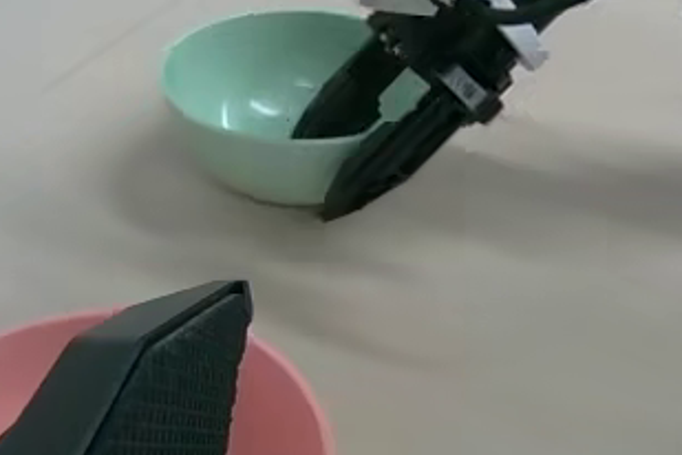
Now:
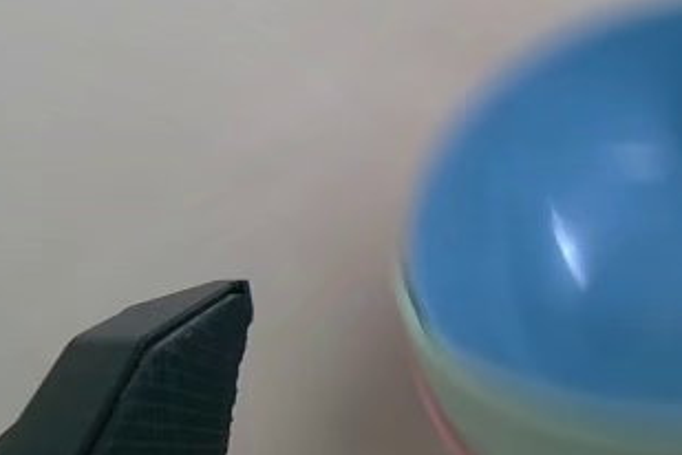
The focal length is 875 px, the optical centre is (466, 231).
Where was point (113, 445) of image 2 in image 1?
on the gripper
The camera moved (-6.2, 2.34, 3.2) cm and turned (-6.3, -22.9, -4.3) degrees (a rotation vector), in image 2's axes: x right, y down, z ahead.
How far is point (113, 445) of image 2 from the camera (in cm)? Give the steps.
Match in image 1: it moves with the camera, so can't triangulate
Depth by eye ≈ 6.6 cm
